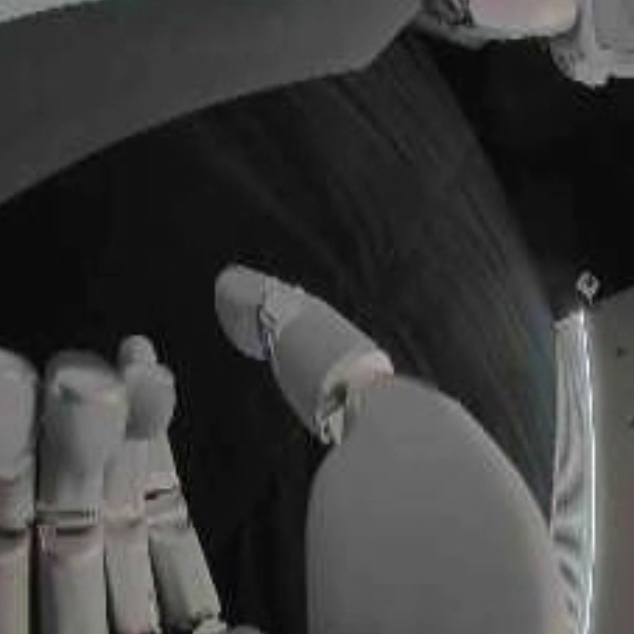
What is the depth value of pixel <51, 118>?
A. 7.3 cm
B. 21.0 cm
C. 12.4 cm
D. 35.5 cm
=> B.
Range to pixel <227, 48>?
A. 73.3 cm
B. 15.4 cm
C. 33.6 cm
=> C.
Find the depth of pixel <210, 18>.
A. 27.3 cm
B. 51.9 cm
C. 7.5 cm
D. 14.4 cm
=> A.
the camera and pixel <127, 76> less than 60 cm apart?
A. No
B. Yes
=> B.
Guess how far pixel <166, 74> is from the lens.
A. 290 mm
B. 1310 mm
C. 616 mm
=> A.
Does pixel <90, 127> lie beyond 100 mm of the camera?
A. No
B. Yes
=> B.
